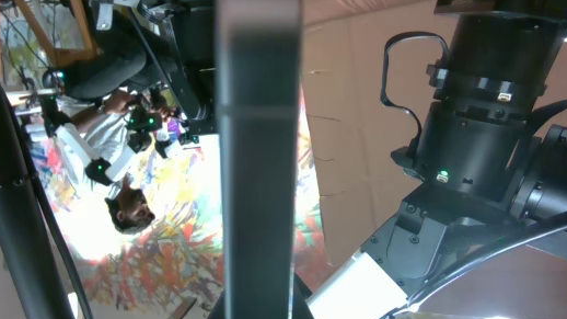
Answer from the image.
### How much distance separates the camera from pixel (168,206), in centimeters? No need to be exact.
268 centimeters

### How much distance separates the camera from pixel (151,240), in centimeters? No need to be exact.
284 centimeters

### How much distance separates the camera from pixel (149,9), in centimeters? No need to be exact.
34 centimeters

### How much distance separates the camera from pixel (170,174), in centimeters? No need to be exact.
258 centimeters

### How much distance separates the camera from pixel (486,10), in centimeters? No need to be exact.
19 centimeters

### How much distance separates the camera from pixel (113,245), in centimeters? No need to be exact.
303 centimeters

